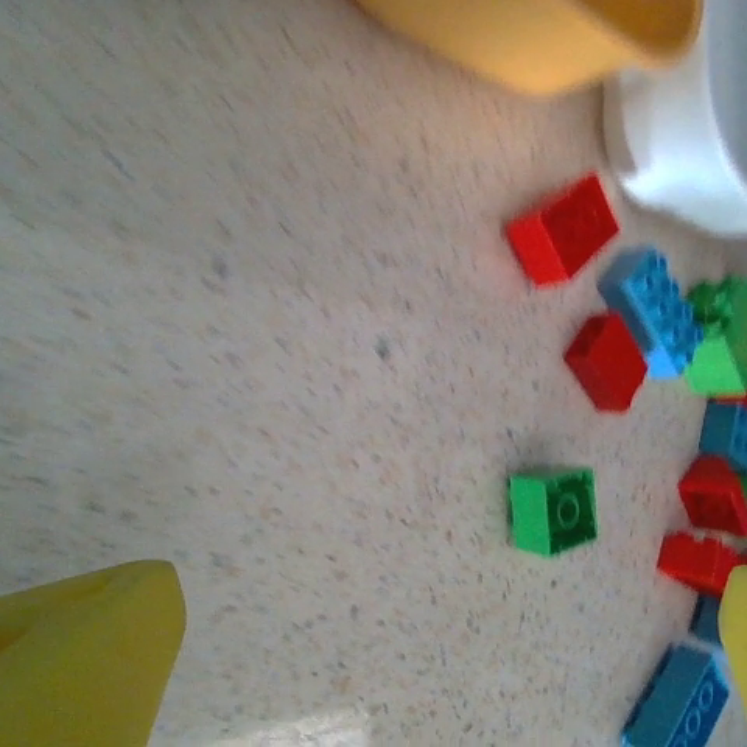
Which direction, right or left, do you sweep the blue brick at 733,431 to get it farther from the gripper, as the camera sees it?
right
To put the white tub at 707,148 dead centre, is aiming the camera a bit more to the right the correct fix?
yes
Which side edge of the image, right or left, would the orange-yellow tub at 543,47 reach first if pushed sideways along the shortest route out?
right
